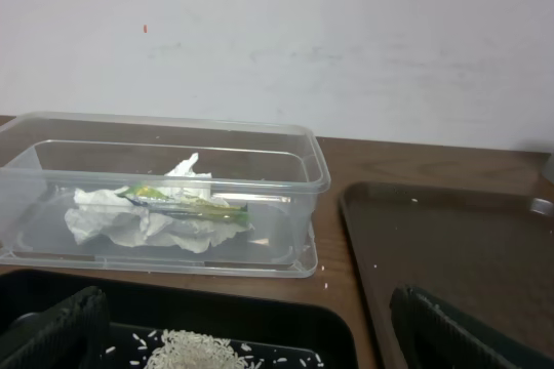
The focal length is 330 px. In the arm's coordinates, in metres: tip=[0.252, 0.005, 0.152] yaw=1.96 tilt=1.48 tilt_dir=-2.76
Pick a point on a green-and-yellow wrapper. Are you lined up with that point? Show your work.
Green-and-yellow wrapper: at (191, 205)
Going straight down, the gripper lands: below the image
Error right in the image ~ -0.042 m
Error up in the image ~ 0.169 m
Image right, in the arm's axes = (cos(yaw), sin(yaw)) = (cos(1.96), sin(1.96)) = (-0.379, 0.925)
Image up, in the arm's axes = (-sin(yaw), cos(yaw)) = (-0.925, -0.379)
Move = error right * image right + error up * image up = -0.042 * (-0.379, 0.925) + 0.169 * (-0.925, -0.379) = (-0.140, -0.103) m
New position = tip + move = (0.252, 0.005) + (-0.140, -0.103) = (0.112, -0.098) m
Length of the move = sqrt((-0.140)**2 + (-0.103)**2) = 0.174 m
Lined up (within 0.02 m)? 0.174 >= 0.02, so no
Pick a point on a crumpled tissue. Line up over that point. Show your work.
Crumpled tissue: at (113, 221)
Going straight down, the gripper lands: below the image
Error right in the image ~ -0.113 m
Error up in the image ~ 0.172 m
Image right, in the arm's axes = (cos(yaw), sin(yaw)) = (cos(1.96), sin(1.96)) = (-0.379, 0.925)
Image up, in the arm's axes = (-sin(yaw), cos(yaw)) = (-0.925, -0.379)
Move = error right * image right + error up * image up = -0.113 * (-0.379, 0.925) + 0.172 * (-0.925, -0.379) = (-0.116, -0.170) m
New position = tip + move = (0.252, 0.005) + (-0.116, -0.170) = (0.136, -0.165) m
Length of the move = sqrt((-0.116)**2 + (-0.170)**2) = 0.206 m
Lined up to begin with (within 0.02 m)? 0.206 >= 0.02, so no
